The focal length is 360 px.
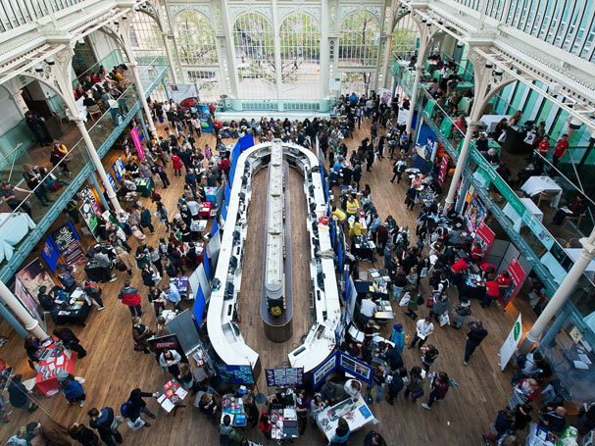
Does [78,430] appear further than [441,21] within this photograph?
No

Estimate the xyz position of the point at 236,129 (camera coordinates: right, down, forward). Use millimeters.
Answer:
(-3969, -6059, 23535)

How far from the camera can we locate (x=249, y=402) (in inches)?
345

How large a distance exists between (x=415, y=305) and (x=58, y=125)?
16.3 metres

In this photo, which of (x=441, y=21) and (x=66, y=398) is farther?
(x=441, y=21)

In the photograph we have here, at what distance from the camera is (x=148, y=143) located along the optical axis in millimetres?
21469

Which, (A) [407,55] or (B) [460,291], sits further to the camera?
(A) [407,55]

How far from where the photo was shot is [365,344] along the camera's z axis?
1059 centimetres

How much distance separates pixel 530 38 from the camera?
34.5 feet

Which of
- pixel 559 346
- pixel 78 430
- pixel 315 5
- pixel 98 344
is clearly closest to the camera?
pixel 78 430

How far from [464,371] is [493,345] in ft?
4.67

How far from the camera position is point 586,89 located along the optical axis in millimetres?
8152

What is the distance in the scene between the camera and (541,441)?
8.11m

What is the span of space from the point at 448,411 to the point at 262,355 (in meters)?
5.19

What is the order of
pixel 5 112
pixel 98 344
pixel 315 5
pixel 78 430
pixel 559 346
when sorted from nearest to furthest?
pixel 78 430
pixel 559 346
pixel 98 344
pixel 5 112
pixel 315 5

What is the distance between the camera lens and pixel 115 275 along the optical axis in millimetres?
13810

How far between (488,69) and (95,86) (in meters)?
18.0

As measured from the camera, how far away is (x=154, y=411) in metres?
9.69

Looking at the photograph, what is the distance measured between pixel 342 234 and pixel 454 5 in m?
10.6

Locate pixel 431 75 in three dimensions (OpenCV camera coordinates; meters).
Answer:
(7.10, -7.79, 19.46)

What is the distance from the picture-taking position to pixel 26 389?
9498 millimetres

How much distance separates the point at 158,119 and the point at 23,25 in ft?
43.0

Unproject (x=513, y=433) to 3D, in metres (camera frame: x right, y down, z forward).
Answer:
(4.97, 4.87, 8.54)
